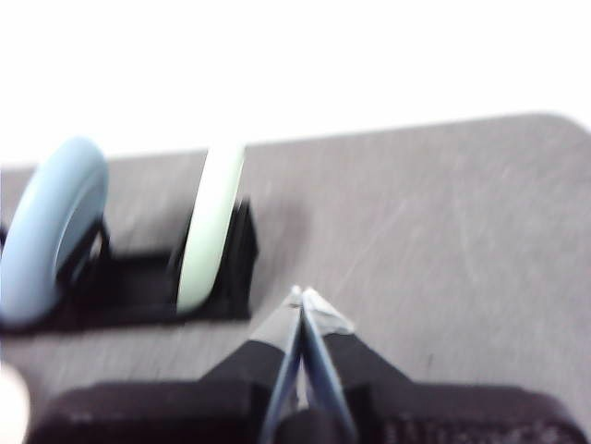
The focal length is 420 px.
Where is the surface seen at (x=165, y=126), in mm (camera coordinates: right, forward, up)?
(-265, 808, 183)

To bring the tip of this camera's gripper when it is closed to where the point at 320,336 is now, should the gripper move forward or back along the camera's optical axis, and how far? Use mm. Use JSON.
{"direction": "back", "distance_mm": 35}

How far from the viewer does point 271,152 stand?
76.0cm

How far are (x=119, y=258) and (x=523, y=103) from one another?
73.3 cm

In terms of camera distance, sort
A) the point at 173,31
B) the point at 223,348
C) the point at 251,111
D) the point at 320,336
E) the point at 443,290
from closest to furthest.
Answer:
the point at 320,336
the point at 223,348
the point at 443,290
the point at 173,31
the point at 251,111

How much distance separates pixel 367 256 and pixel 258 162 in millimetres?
322

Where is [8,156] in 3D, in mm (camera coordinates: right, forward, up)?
(-593, 841, 129)

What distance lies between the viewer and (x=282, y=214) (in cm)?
59.1

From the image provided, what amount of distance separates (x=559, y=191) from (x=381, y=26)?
1.268 ft

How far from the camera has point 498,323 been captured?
39.1 cm

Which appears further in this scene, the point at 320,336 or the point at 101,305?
the point at 101,305

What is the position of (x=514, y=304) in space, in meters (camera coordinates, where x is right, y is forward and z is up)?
(0.206, 0.407, -0.082)

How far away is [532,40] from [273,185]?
0.51m

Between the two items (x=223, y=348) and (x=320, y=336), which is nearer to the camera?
(x=320, y=336)

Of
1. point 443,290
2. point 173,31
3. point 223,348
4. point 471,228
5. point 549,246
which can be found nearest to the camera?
point 223,348

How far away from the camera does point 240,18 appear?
2.305ft

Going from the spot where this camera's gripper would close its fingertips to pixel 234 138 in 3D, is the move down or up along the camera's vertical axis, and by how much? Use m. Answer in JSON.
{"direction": "up", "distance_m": 0.099}

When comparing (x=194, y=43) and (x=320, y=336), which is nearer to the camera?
(x=320, y=336)

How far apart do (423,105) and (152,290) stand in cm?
58.3

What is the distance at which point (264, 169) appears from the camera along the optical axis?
70.7 centimetres

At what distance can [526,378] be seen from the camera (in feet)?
1.12

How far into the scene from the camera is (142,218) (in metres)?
0.62

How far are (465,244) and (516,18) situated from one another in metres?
0.45

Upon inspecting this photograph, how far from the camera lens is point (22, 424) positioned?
13.03 inches

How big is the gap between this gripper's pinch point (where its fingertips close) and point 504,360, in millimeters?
299

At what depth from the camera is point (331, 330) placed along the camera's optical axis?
10.1 cm

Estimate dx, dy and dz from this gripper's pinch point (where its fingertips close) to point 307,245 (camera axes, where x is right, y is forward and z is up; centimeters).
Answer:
(0.7, 38.8, -0.6)
